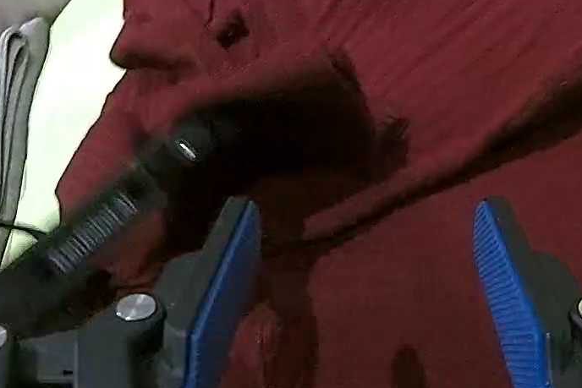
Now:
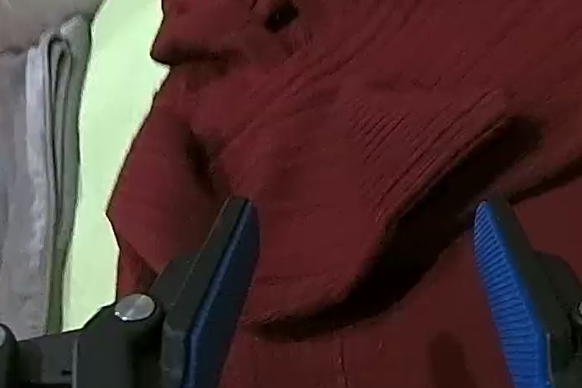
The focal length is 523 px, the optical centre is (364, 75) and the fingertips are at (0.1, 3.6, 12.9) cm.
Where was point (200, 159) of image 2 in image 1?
[146, 157]
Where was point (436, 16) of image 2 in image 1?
[370, 40]
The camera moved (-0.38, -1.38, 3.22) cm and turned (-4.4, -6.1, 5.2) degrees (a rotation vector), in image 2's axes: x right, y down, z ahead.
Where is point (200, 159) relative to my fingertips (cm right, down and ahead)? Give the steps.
Same point in image 1: (146, 157)
Lens distortion: too large to triangulate
Depth ≈ 33.6 cm
Right of the camera ≈ -11.0 cm
Down from the camera ≈ 5.7 cm
From the fingertips = (right, down, depth) - fingertips = (-11.0, 5.7, 33.6) - (0.1, 3.6, 12.9) = (-11.1, 2.1, 20.7) cm
If I closed now, would that point be between the fingertips? no
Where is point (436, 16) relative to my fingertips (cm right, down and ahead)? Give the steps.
Same point in image 1: (370, 40)
Lens distortion: small
Without the rotation = (370, 40) rotated by (4.4, 6.1, -5.2) degrees = (421, -4)
Disparity in y = -4 - 16 = -20 px
Pixels from centre = -4 - 75 = -79 px
Depth = (focal length · move down - pixels from centre · move ahead) / disparity = (523 · (-1.38) - (-79) · 3.22) / (-20) = (-721.74 - (-254.38)) / (-20) = -467.36 / (-20) = 23.4 cm
Right of the camera = (x - centre x) · depth / focal length = (436 - 364) · 23.4 / 523 = 3.2 cm
Down from the camera = (y - centre y) · depth / focal length = (16 - 75) · 23.4 / 523 = -2.6 cm
From the fingertips = (right, down, depth) - fingertips = (3.2, -2.6, 23.4) - (0.1, 3.6, 12.9) = (3.1, -6.2, 10.5) cm
If I closed now, would that point be between the fingertips? no
